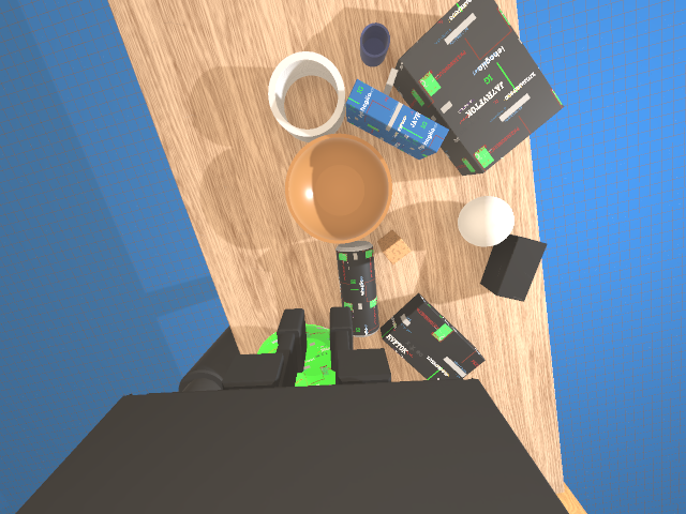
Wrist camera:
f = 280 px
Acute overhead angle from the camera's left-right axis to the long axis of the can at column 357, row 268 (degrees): 84
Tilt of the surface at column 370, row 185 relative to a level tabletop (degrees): 38
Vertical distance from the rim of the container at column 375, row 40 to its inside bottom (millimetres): 26
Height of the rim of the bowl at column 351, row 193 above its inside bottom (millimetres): 48
